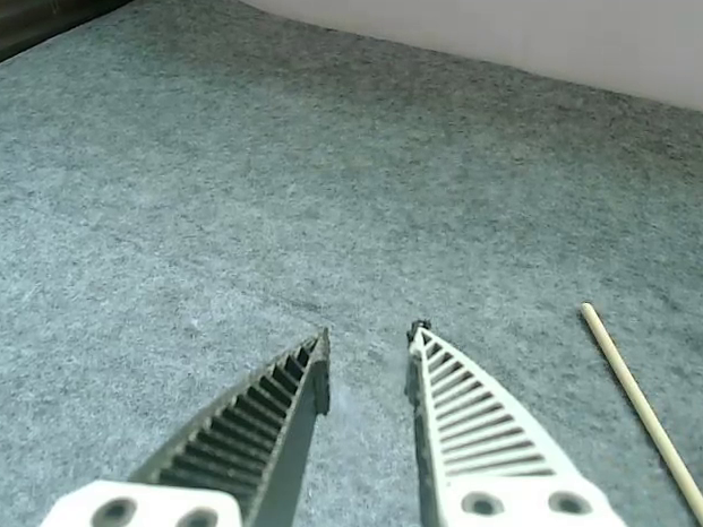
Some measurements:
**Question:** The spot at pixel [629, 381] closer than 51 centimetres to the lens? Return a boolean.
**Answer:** True

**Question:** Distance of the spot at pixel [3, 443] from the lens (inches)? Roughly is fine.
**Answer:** 8

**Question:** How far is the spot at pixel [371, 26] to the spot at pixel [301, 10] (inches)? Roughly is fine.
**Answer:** 3

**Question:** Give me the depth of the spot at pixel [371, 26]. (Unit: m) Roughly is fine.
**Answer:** 0.47

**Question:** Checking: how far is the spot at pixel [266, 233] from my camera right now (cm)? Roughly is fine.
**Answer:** 29

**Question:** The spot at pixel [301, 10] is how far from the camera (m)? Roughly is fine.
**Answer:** 0.49

